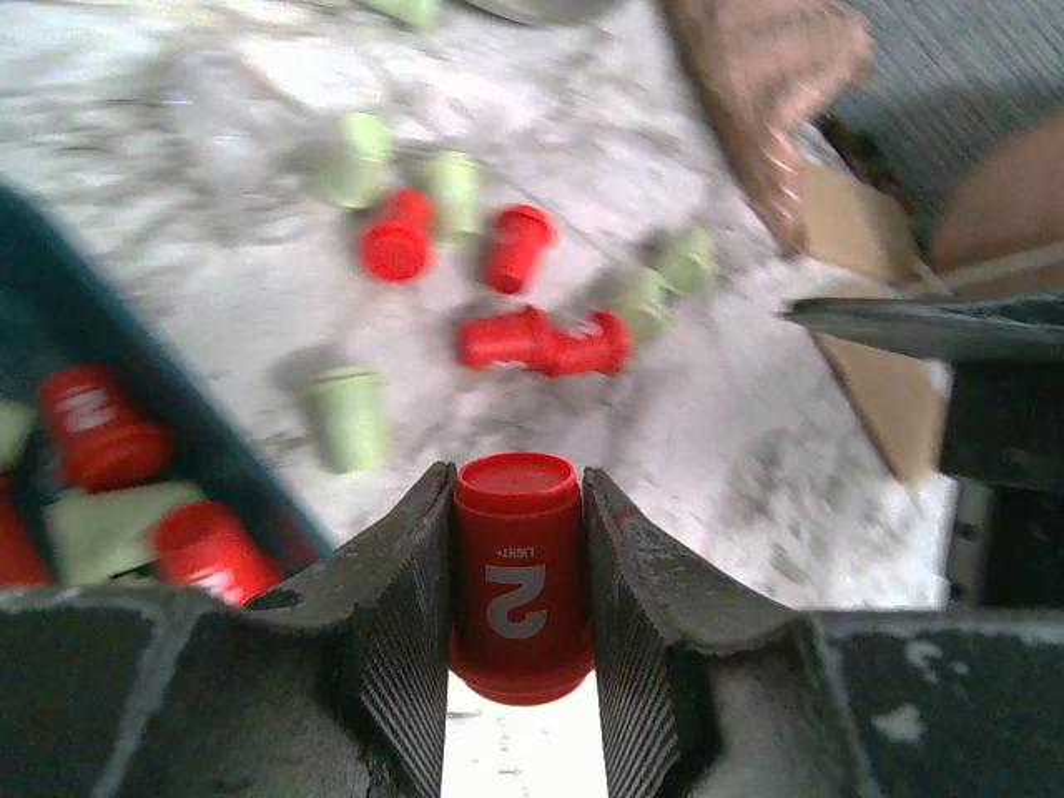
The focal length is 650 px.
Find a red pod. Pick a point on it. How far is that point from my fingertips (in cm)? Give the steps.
Where the fingertips would meet: at (504, 480), depth ~ 15.0 cm
Red pod: at (108, 448), depth ~ 22.4 cm
Forward = object depth - fingertip depth = 22.4 - 15.0 = 7.4 cm
Right of the fingertips ~ -14.1 cm
Down from the fingertips ~ -0.2 cm
Total distance = sqrt(forward**2 + right**2 + down**2) = sqrt(7.4**2 + (-14.1)**2 + (-0.2)**2) = 15.9 cm
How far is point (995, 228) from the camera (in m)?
0.511
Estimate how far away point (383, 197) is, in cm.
35.2
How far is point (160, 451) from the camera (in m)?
0.239
